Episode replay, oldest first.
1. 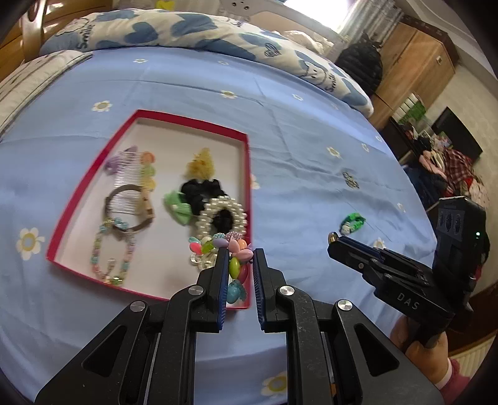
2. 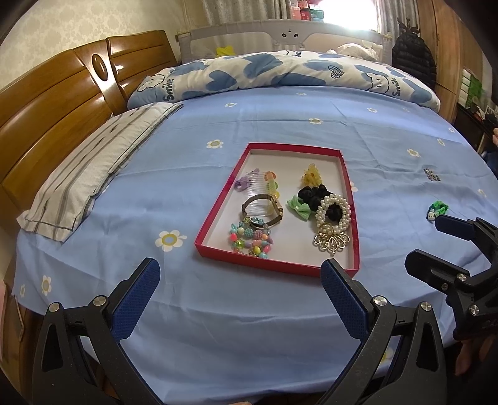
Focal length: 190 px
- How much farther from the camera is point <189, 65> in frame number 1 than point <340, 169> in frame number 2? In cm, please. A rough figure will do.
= 14
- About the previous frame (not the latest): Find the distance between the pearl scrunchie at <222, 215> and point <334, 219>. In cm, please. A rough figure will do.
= 22
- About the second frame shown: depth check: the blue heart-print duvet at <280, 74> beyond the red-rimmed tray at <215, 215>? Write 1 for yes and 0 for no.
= 1
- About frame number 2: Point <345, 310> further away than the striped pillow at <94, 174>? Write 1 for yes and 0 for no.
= 0
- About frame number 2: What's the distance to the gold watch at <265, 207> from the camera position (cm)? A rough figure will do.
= 31
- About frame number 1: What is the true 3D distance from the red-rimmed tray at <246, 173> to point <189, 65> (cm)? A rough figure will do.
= 50
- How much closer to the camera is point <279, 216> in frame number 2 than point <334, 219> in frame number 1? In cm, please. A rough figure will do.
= 4
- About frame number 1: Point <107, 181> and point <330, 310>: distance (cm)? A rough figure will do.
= 27
